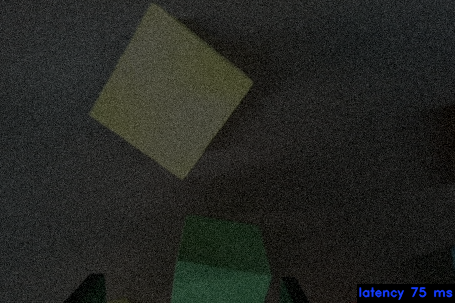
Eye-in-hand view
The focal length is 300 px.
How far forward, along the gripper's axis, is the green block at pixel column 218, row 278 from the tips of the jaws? Estimated 2.3 cm.
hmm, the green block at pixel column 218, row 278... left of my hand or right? Should be right.
